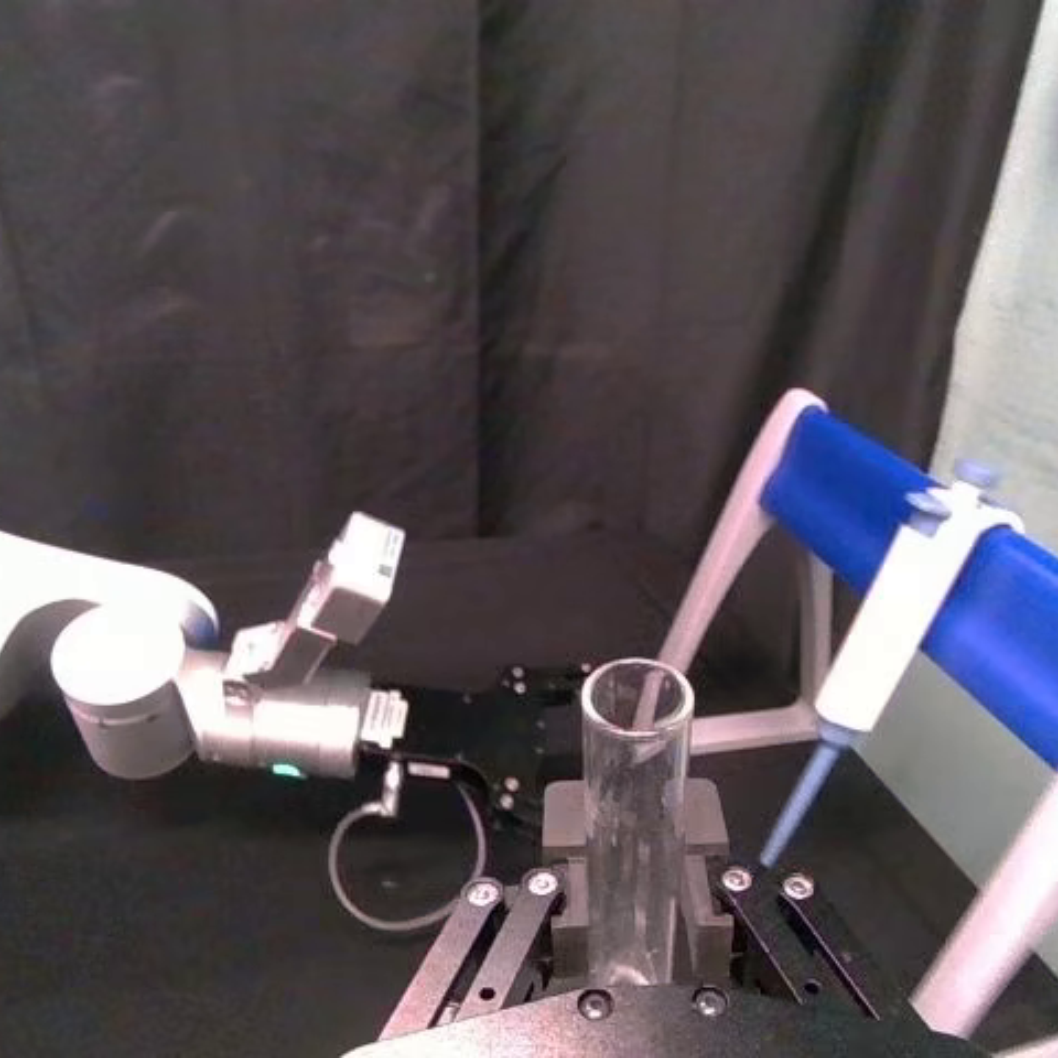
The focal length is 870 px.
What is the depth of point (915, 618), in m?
0.397
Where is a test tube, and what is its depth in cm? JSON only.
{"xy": [638, 699], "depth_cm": 14.0}
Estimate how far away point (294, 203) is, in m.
0.706
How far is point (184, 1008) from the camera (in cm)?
43.2
